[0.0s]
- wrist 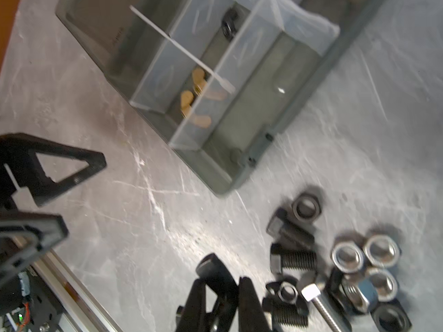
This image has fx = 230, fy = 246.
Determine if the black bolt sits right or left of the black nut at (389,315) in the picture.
left
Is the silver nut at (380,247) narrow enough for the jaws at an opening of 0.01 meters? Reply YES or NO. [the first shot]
NO
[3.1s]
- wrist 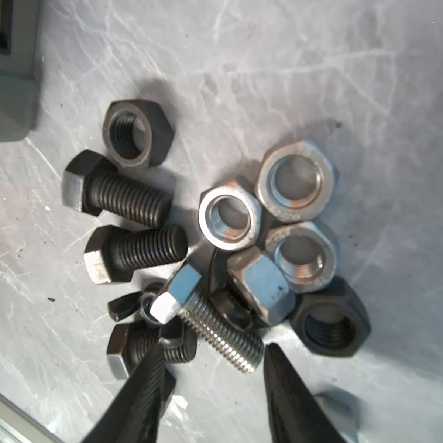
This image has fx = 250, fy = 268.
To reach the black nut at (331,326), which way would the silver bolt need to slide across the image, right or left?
right
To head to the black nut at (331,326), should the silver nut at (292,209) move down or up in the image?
down
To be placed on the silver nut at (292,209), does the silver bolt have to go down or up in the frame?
up
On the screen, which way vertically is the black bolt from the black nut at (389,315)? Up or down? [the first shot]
up
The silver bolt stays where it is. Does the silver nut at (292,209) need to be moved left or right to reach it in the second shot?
left
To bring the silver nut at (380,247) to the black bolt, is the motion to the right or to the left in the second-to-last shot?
left
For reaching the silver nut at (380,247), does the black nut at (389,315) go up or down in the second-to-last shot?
up
